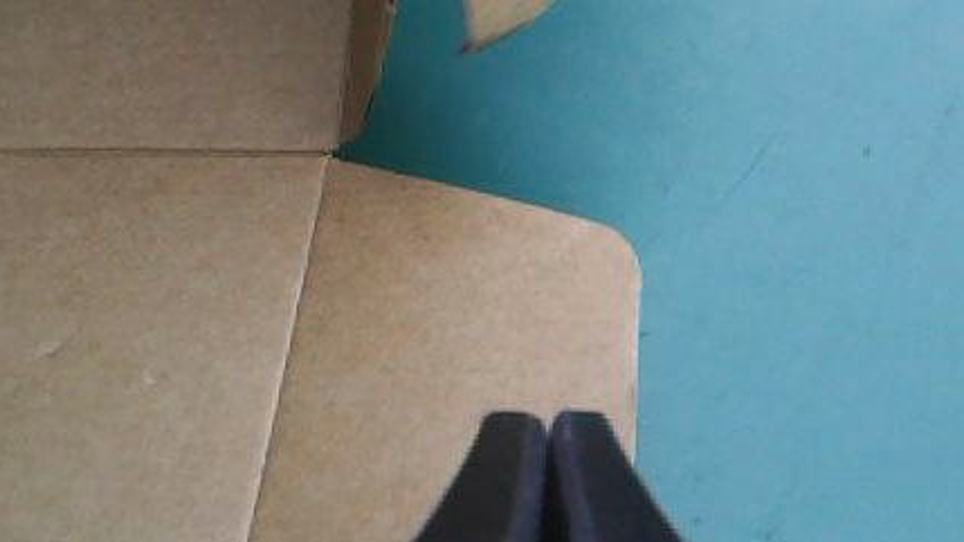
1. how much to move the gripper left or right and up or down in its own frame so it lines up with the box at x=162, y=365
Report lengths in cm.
Move 10.3 cm left and 7.7 cm down.
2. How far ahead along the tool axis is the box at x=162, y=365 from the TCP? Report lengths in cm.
16.6 cm forward.
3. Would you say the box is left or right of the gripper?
I'm going with left.
